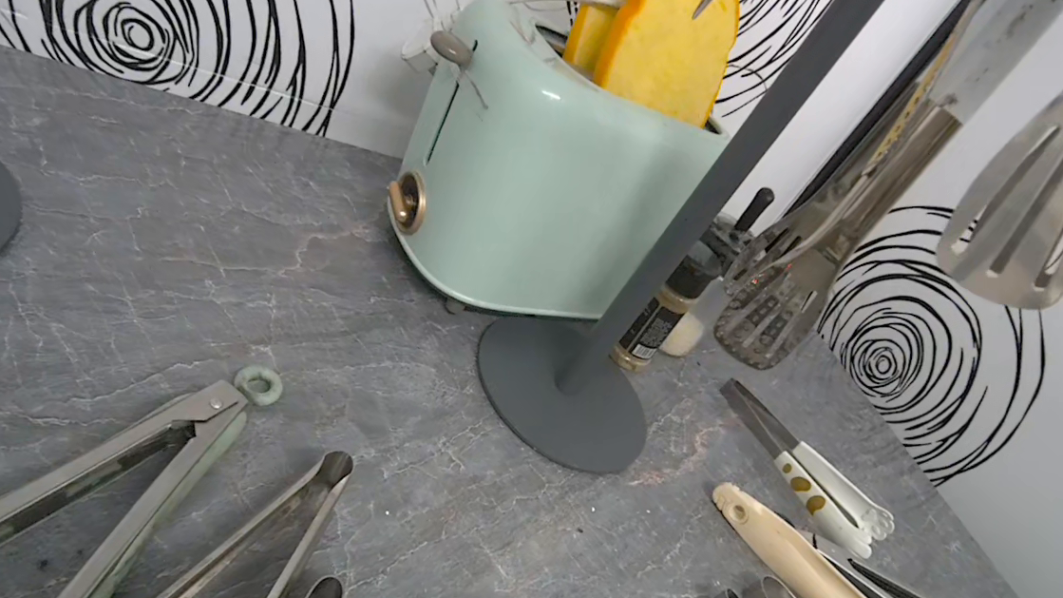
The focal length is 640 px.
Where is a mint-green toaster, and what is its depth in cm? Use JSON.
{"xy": [545, 183], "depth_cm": 39.7}
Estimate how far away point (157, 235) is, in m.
0.373
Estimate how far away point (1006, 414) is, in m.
0.682
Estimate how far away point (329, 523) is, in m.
0.301
